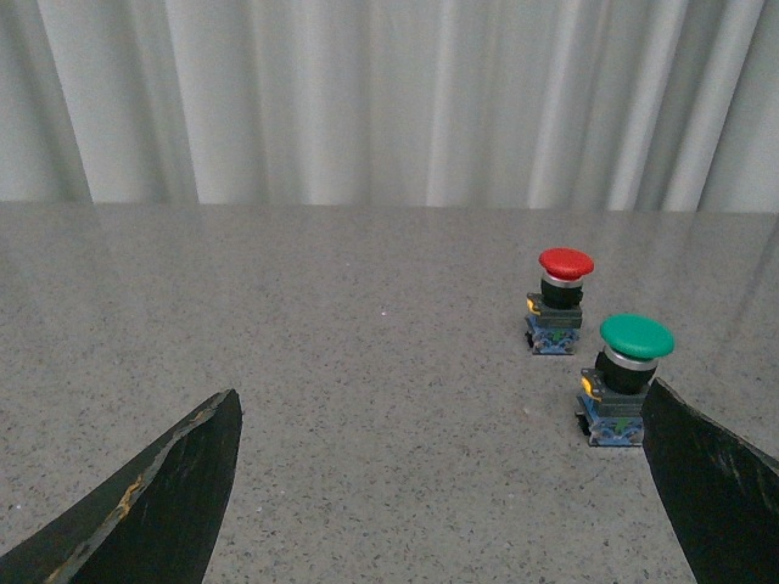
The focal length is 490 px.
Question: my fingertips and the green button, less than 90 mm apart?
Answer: no

